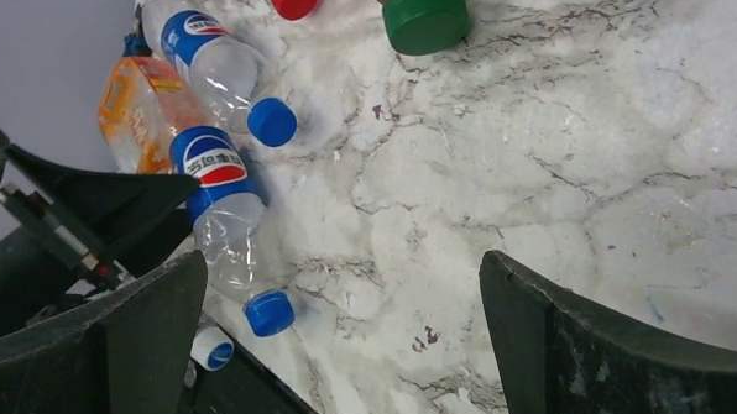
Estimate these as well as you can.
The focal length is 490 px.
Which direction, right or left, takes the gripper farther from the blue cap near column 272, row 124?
right
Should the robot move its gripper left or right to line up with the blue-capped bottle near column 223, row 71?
left
